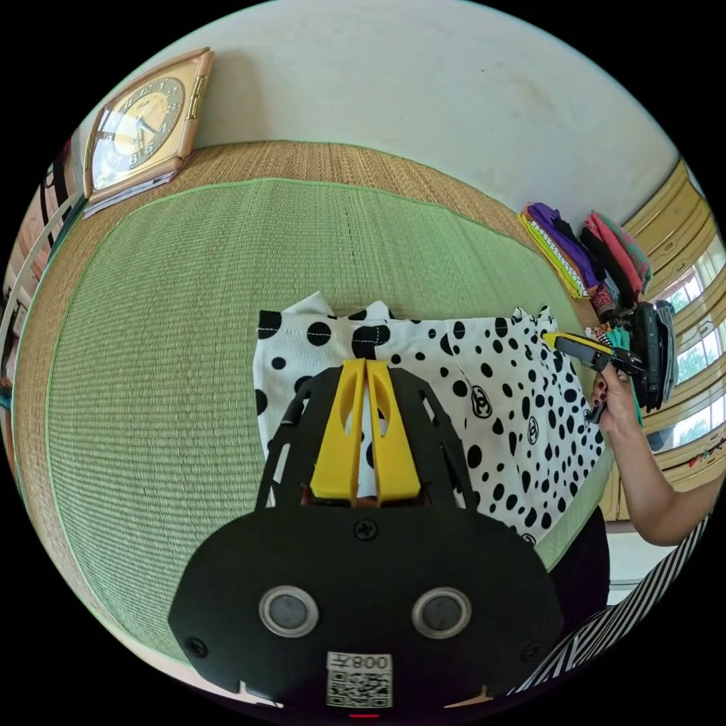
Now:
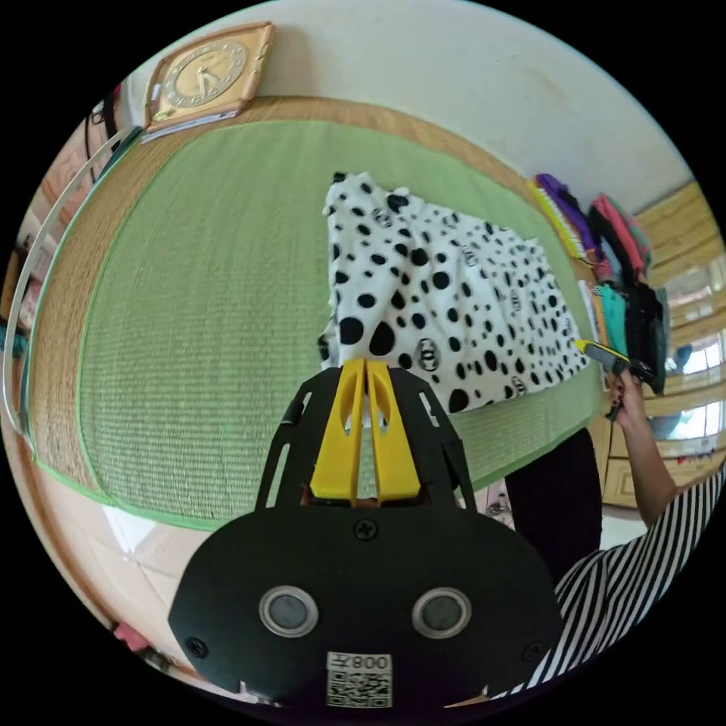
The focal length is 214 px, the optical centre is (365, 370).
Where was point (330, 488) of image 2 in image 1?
on the gripper
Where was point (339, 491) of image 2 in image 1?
on the gripper
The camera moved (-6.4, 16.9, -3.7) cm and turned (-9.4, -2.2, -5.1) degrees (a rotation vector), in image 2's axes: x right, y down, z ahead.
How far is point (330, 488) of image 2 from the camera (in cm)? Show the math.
In image 1: it moves with the camera, so can't triangulate
Depth ≈ 6.1 cm
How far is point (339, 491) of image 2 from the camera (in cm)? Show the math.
In image 1: it moves with the camera, so can't triangulate
Depth ≈ 6.1 cm
